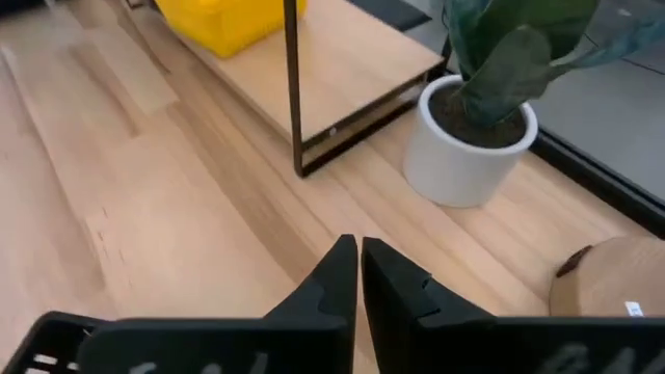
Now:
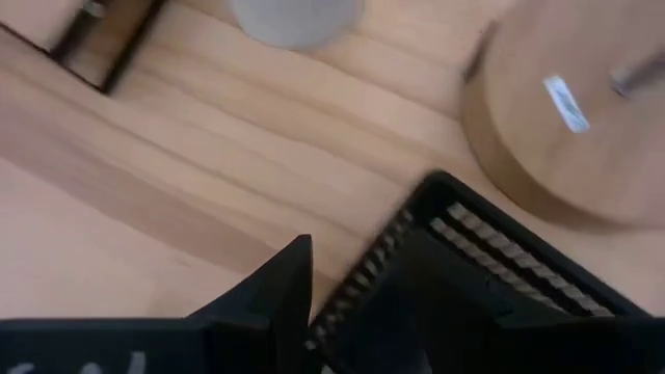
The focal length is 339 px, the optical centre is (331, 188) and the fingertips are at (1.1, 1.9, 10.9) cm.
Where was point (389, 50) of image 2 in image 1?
[502, 231]
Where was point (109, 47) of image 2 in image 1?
[321, 151]
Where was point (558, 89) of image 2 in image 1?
[634, 309]
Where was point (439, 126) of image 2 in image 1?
[529, 299]
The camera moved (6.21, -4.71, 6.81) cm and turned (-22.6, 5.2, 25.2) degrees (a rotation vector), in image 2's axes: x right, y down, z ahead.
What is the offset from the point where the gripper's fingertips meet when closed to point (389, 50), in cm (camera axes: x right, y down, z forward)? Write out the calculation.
In image 1: (502, 231)
Lens distortion: small
Corrected for the turn = (502, 231) rotated by (22.6, -5.2, -25.2) degrees = (448, 26)
Disparity in x = 448 − 389 = 59 px
Pixels from centre = 448 − 331 = 117 px
Depth = (focal length × move right − pixels from centre × move ahead) ÷ disparity = (339 × 6.21 − 117 × 6.81) ÷ 59 = (2105.19 − 796.77) ÷ 59 = 1308.42 ÷ 59 = 22.2 cm
Right of the camera = (x − centre x) × depth ÷ focal length = (389 − 331) × 22.2 ÷ 339 = 3.8 cm
Down from the camera = (y − centre y) × depth ÷ focal length = (50 − 188) × 22.2 ÷ 339 = -9.0 cm
From the fingertips = (right, down, depth) − fingertips = (3.8, -9.0, 22.2) − (1.1, 1.9, 10.9) = (2.7, -10.9, 11.3) cm
Would the fingertips close on that exact spot? no
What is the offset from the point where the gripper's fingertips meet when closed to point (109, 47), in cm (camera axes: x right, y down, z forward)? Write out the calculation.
In image 1: (321, 151)
Lens distortion: small
Corrected for the turn = (321, 151) rotated by (22.6, -5.2, -25.2) degrees = (238, 22)
Disparity in x = 238 − 109 = 129 px
Pixels from centre = 238 − 331 = -93 px
Depth = (focal length × move right − pixels from centre × move ahead) ÷ disparity = (339 × 6.21 − (-93) × 6.81) ÷ 129 = (2105.19 − (-633.33)) ÷ 129 = 2738.52 ÷ 129 = 21.2 cm
Right of the camera ≈ -14.1 cm
Down from the camera ≈ -8.9 cm
From the fingertips = (right, down, depth) − fingertips = (-14.1, -8.9, 21.2) − (1.1, 1.9, 10.9) = (-15.2, -10.8, 10.3) cm
Would the fingertips close on that exact spot? no
